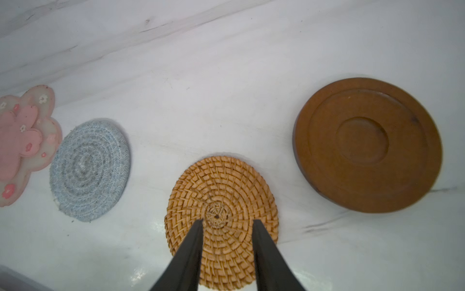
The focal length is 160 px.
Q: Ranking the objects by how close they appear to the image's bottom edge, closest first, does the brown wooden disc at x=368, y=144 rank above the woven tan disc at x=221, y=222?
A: no
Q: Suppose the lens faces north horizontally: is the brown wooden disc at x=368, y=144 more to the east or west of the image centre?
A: east
